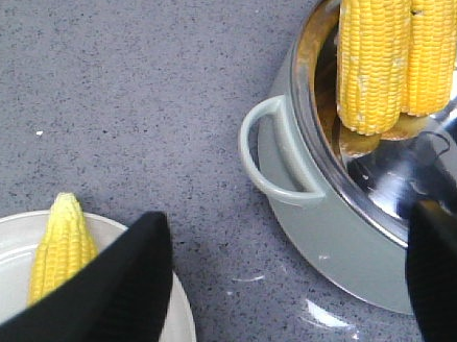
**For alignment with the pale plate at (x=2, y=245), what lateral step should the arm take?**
left by 19.1 centimeters

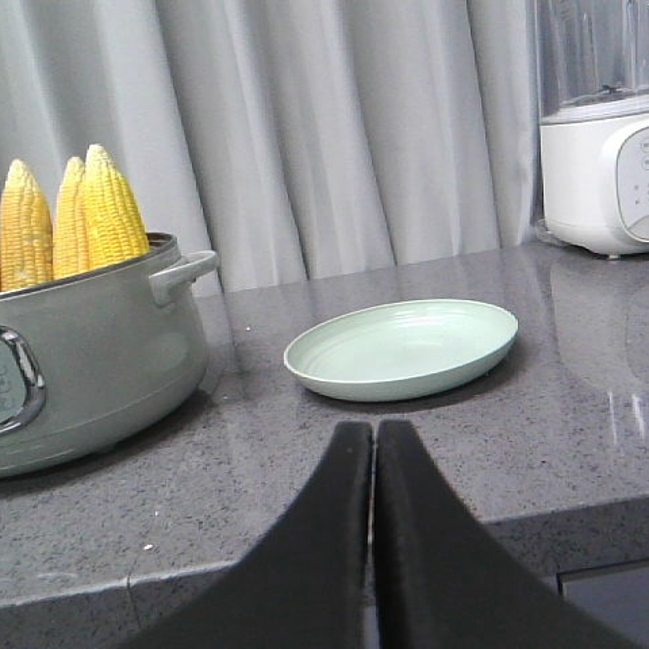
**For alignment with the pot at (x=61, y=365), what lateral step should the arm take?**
left by 20.7 centimeters

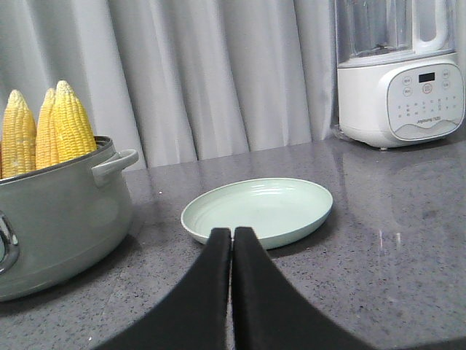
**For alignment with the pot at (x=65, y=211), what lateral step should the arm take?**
left by 17.3 centimeters

